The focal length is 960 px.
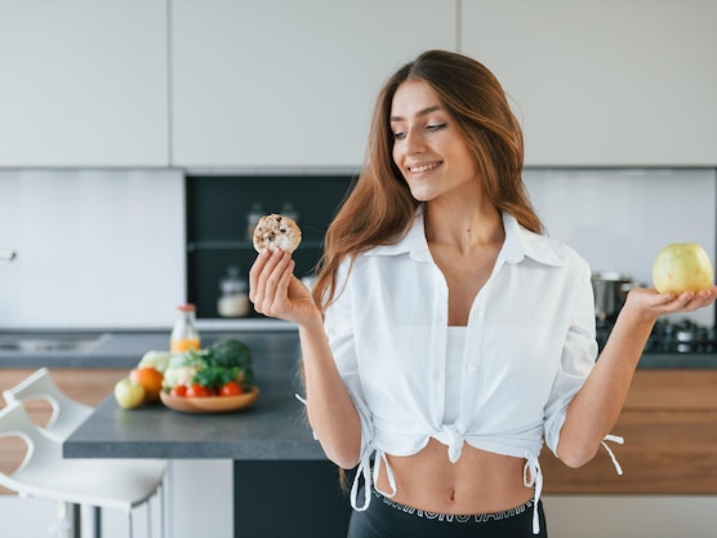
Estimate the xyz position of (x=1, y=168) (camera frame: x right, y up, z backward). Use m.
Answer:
(-1.44, 0.41, -3.87)

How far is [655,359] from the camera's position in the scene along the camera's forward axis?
3468 mm

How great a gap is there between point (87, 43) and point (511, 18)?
165 cm

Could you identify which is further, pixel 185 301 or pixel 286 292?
pixel 185 301

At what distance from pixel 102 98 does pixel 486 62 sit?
151cm

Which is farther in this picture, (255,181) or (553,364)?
(255,181)

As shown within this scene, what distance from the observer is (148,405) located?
8.66 ft

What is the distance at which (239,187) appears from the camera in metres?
4.24

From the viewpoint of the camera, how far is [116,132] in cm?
376

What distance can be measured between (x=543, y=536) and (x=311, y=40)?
2.47 meters

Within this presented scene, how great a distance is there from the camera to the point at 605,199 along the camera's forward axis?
418 centimetres

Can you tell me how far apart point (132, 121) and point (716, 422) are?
8.15 ft

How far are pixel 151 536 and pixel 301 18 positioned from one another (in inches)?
83.5

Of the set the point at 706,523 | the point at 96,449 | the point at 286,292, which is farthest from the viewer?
the point at 706,523

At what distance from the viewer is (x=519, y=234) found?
1.76m

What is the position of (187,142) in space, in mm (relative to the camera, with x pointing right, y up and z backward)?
(-673, 498, -3773)

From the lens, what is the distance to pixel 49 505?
3745 millimetres

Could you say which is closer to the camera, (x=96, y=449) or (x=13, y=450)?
(x=96, y=449)

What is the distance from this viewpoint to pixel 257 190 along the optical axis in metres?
4.24

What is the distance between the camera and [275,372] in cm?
315

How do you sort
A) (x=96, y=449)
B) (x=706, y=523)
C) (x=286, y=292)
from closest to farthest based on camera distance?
1. (x=286, y=292)
2. (x=96, y=449)
3. (x=706, y=523)

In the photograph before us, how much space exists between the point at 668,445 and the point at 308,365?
2331mm

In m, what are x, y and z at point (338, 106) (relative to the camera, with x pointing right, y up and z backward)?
(-0.08, 0.64, -3.78)
